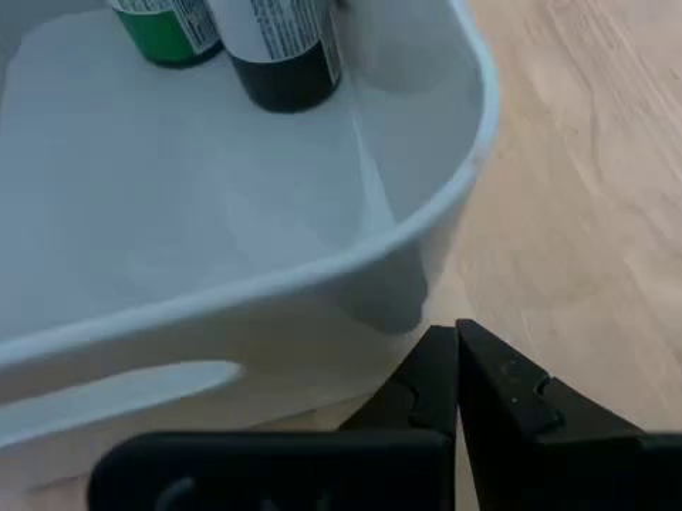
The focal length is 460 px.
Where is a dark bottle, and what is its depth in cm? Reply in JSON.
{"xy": [276, 33], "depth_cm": 14.3}
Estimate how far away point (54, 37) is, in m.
0.19
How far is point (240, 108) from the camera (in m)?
0.17
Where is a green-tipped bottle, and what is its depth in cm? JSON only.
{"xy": [169, 26], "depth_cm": 16.3}
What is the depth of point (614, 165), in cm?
14.9
